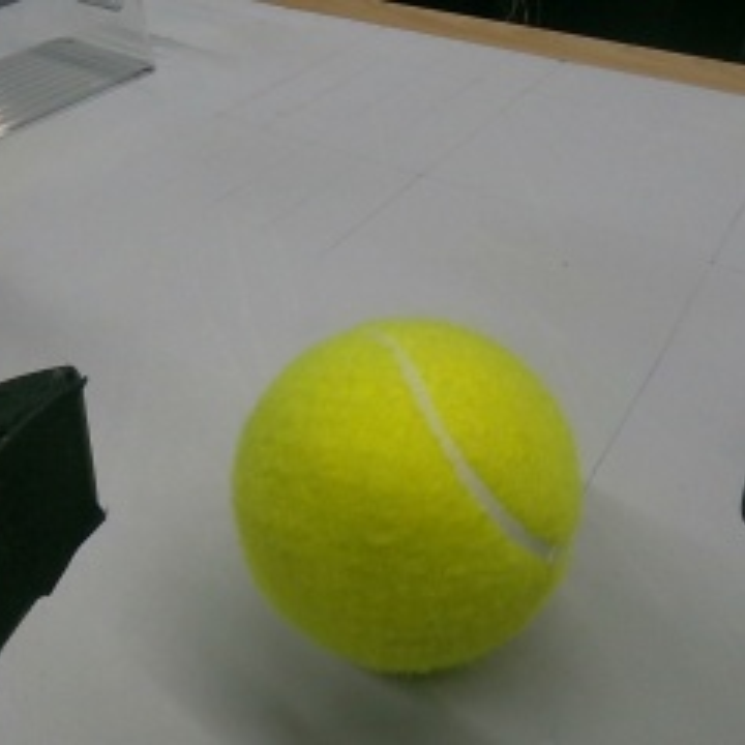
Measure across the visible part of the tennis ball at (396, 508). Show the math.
True span ≈ 6.0 cm
Edges: (308, 635), (505, 353)
Span in pixels = √((505 − 308)² + (635 − 353)²) = 344 px
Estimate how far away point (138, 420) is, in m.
0.194
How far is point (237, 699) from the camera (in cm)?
13.8
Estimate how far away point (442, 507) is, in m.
0.102
